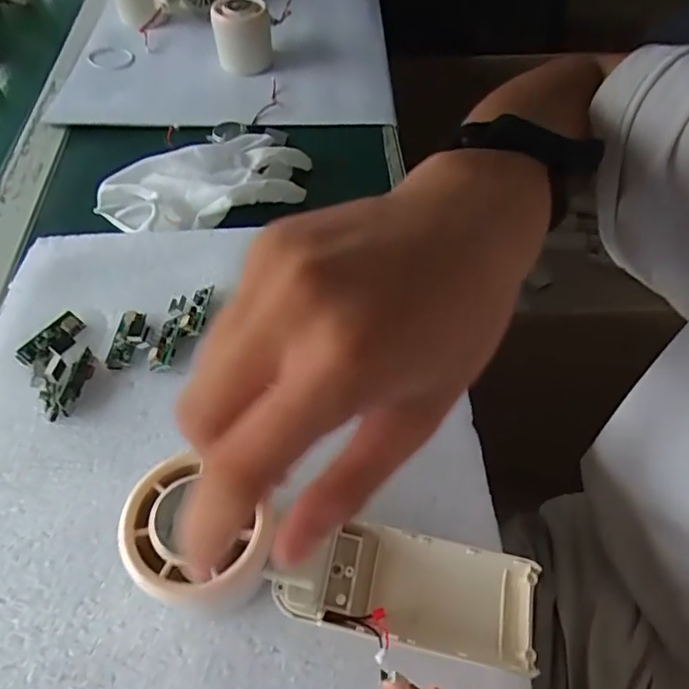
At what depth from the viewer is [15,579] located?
0.240 metres

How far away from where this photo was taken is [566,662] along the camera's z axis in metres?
0.341

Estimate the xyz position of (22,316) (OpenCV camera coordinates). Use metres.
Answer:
(-0.196, -0.017, 0.332)

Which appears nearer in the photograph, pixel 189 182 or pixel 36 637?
pixel 36 637

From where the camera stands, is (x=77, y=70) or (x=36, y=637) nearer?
(x=36, y=637)

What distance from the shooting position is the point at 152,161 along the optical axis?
1.384 feet

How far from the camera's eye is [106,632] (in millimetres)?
228

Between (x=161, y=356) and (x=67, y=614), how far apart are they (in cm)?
13.3

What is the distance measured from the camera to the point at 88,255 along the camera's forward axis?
37.3 centimetres

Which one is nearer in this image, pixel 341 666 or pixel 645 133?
pixel 341 666

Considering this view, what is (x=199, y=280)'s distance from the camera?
13.85 inches

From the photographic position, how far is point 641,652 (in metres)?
0.325

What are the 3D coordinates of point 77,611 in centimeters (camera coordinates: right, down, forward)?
(-11.5, 11.4, 23.3)

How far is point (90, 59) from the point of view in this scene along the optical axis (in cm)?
56.9

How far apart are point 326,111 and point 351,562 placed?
17.27 inches

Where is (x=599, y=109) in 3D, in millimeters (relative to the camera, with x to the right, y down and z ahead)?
(130, -120, 277)

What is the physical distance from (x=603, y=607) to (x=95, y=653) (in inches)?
11.61

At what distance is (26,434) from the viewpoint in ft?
0.929

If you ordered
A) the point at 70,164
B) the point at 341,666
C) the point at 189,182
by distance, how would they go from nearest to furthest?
the point at 341,666, the point at 189,182, the point at 70,164

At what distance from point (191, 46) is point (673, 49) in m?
0.485

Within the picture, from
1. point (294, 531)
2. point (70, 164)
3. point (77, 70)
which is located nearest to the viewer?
point (294, 531)

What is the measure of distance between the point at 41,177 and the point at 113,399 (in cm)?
26.7

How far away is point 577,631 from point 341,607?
212mm
